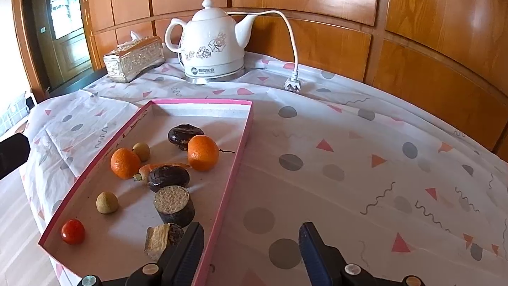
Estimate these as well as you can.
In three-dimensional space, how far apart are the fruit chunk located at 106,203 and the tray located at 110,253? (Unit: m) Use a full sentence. The distance from the fruit chunk located at 106,203 to the tray located at 110,253 is 0.053 m.
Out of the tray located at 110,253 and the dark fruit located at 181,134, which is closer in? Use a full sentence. Weighing the tray located at 110,253 against the dark fruit located at 181,134 for camera distance, the nearer is the tray.
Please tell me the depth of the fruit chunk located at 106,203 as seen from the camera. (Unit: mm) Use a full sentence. The distance between the lens and the fruit chunk located at 106,203 is 193 mm.
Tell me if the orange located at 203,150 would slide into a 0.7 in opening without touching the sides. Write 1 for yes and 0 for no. 0
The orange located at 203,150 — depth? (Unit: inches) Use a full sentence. Seen from the camera, the orange located at 203,150 lies at a depth of 9.2 in.
